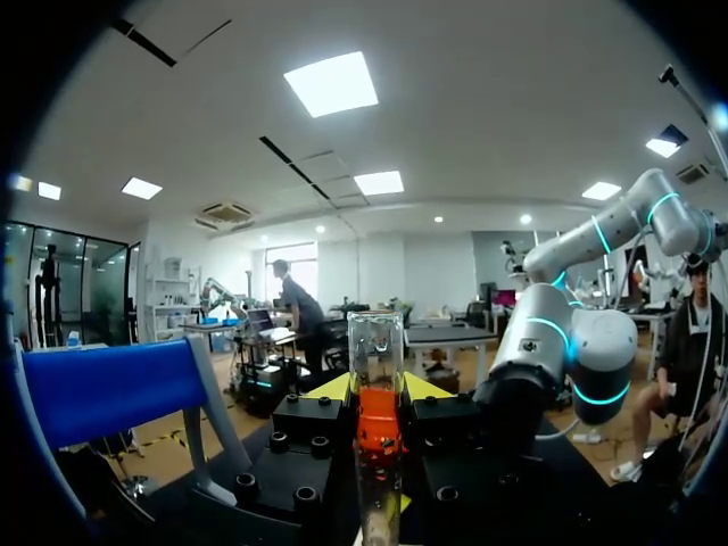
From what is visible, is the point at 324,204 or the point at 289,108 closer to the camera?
the point at 289,108

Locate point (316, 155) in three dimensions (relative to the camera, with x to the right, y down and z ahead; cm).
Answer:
(-65.6, -143.7, 235.0)

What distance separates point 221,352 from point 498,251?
6362 mm

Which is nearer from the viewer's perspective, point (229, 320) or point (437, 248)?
point (229, 320)

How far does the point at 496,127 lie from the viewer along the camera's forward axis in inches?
71.05

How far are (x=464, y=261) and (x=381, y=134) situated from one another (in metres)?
3.717

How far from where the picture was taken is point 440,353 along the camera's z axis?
384.1 cm

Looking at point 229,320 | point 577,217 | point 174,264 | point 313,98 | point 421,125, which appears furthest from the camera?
point 577,217

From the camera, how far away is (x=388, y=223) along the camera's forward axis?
4695 millimetres

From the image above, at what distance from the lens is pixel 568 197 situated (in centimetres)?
298.6

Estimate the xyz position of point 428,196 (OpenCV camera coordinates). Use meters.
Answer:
(0.831, -1.411, 3.610)

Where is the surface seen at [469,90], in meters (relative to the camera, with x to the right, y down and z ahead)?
(0.754, -1.576, 1.374)

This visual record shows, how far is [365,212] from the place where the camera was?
4.044 meters

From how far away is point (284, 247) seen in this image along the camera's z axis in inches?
217.96

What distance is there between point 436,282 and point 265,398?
4102 millimetres

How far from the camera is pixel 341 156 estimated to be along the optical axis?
243.2cm

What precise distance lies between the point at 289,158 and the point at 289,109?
31.66 inches

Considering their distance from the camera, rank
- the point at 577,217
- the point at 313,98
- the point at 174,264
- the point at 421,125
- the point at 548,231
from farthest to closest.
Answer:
the point at 548,231, the point at 577,217, the point at 174,264, the point at 421,125, the point at 313,98

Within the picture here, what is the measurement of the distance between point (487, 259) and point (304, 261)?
13.800 ft

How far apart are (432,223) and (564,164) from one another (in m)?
2.870

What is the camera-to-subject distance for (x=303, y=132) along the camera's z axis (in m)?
1.919

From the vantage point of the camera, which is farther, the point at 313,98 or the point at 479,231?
the point at 479,231

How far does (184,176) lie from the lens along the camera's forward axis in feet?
6.907
